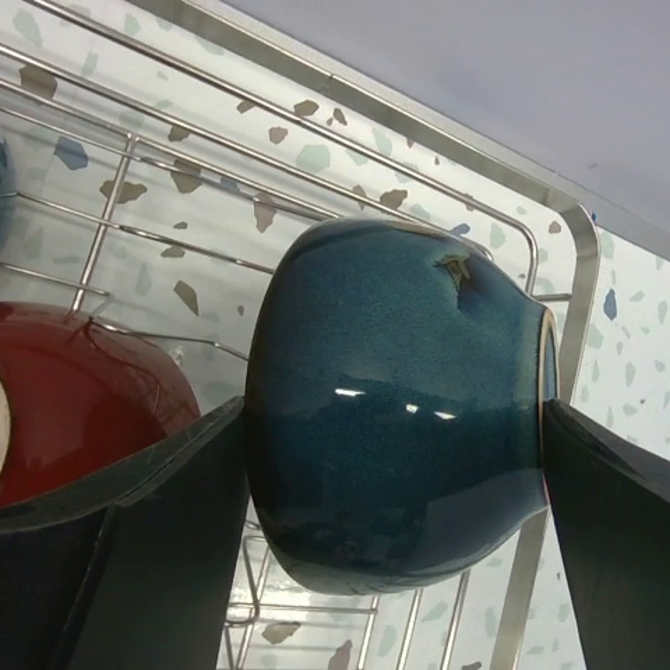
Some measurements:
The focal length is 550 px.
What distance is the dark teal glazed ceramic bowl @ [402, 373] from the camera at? 12.5 centimeters.
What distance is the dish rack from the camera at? 27.1 centimeters.
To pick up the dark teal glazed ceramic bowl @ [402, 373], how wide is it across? 7.1 centimeters.
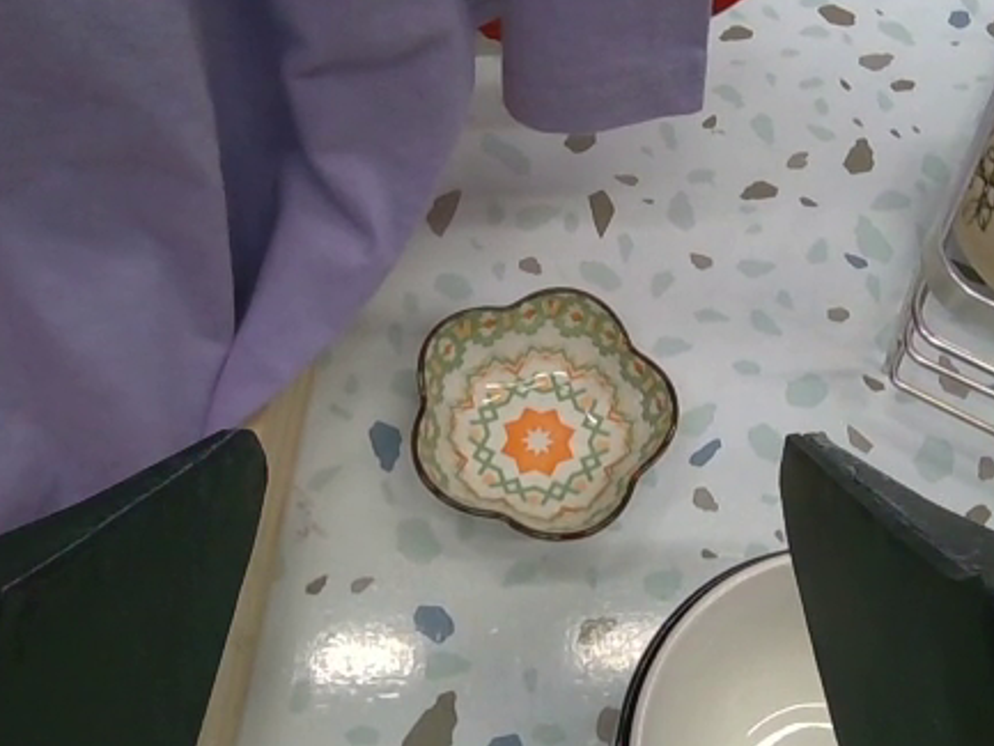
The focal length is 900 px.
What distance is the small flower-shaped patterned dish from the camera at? 36.5 centimeters.
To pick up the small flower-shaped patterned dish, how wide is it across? 9.6 centimeters.
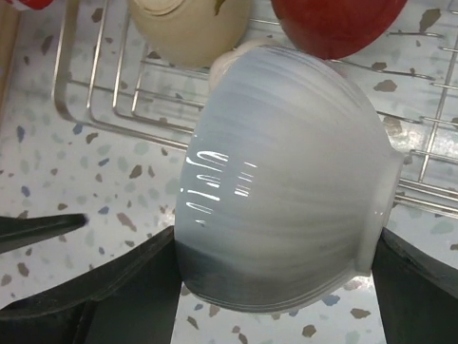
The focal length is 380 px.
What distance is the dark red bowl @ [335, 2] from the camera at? 25.8 centimeters.
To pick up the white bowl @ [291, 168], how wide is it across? 7.0 centimeters.
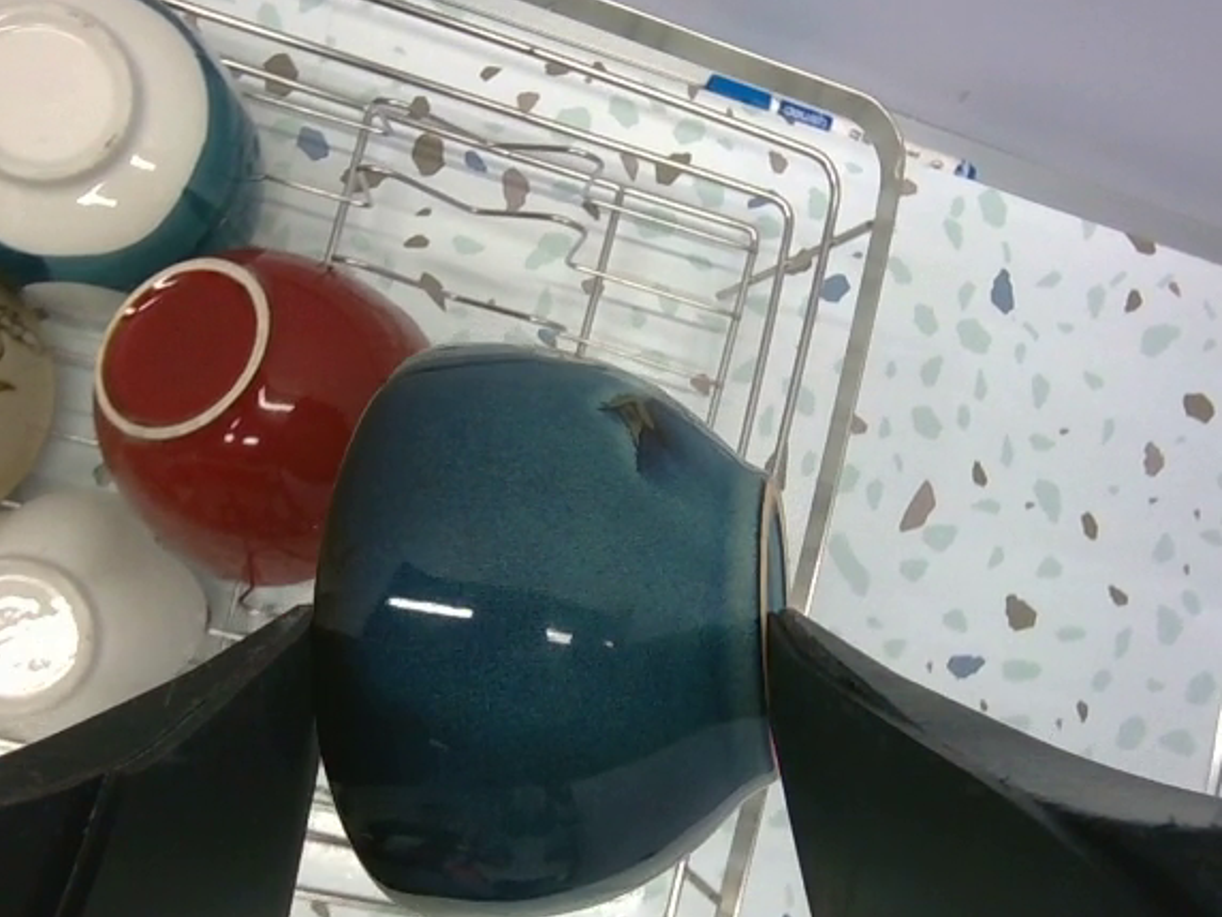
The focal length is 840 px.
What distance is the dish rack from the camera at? 37.8 centimeters.
